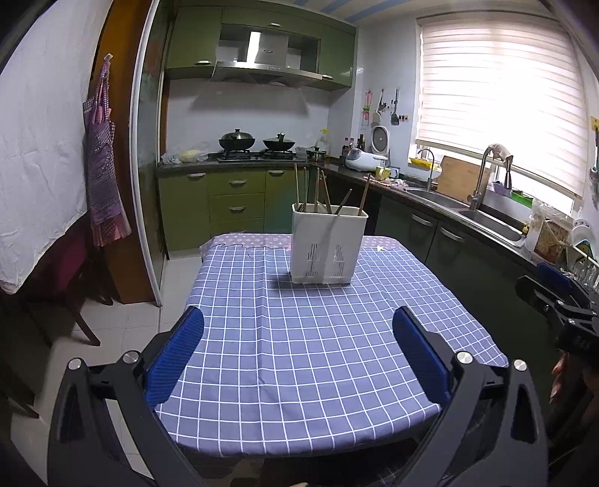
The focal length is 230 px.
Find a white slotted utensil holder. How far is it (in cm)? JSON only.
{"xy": [328, 247], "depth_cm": 45.2}
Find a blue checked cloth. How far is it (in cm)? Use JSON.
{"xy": [315, 348], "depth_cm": 33.3}
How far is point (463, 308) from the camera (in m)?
0.419
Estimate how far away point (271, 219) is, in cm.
204.1
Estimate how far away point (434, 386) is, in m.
0.063
